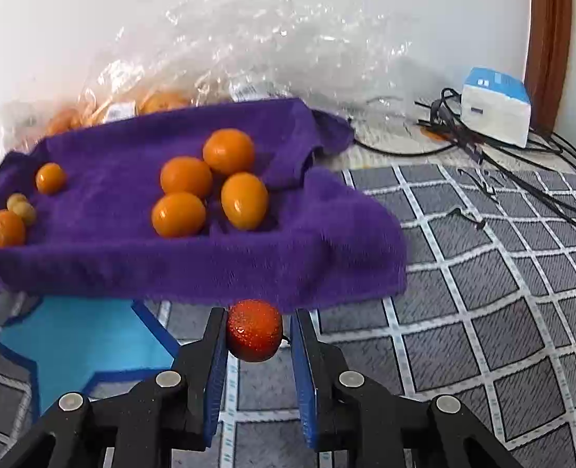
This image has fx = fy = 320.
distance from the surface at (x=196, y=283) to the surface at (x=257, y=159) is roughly 0.136 m
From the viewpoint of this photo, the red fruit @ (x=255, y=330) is 0.106 m away.
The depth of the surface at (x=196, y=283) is 0.170 m.
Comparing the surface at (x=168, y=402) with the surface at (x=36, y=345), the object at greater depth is the surface at (x=36, y=345).
